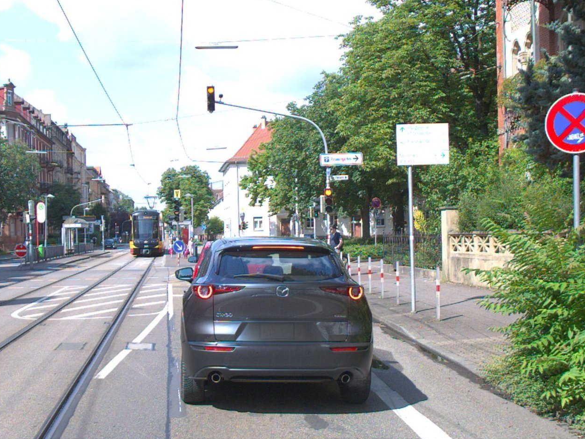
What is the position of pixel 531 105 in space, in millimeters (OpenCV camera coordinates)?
(4074, -1846, 13229)

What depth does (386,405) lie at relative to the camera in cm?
670

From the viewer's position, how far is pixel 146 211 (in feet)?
187

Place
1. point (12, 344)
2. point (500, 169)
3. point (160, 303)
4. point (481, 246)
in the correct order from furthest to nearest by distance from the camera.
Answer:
point (500, 169), point (481, 246), point (160, 303), point (12, 344)

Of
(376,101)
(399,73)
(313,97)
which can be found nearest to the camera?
(376,101)

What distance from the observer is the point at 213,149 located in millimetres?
60823

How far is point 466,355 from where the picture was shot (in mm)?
10357

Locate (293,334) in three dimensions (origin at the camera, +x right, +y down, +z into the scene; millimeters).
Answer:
(7, 949, 6499)

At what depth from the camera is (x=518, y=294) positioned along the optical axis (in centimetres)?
745

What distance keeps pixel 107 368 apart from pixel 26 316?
6841 mm

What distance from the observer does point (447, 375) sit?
29.3ft

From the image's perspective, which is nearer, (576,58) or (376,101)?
(576,58)

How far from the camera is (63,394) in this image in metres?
7.18

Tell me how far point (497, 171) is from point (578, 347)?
1632 cm

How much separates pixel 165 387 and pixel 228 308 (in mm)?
1716

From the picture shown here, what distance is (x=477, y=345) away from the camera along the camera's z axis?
431 inches

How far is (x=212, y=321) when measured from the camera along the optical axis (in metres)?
6.45

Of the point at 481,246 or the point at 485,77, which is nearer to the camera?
the point at 481,246

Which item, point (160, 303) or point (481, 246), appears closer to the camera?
point (160, 303)

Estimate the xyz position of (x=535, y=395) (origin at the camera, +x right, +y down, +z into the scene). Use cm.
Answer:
(235, 162, 744)

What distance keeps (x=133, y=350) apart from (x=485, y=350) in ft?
15.9

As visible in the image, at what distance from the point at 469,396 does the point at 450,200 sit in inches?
607

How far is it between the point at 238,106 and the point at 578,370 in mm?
21010
